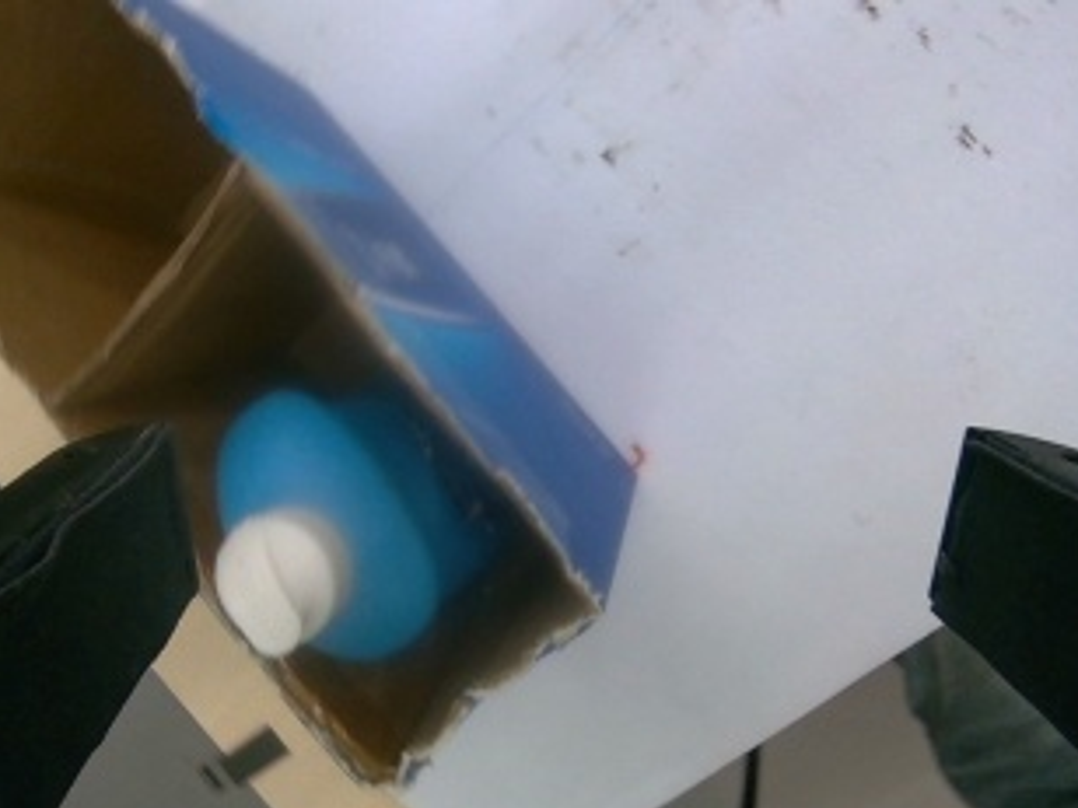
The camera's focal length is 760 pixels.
3D distance between the box seen at x=148, y=201 and the white cap seen at x=281, y=568	24 cm
the white cap width across	3 cm
the blue bottle width, estimated	8 cm
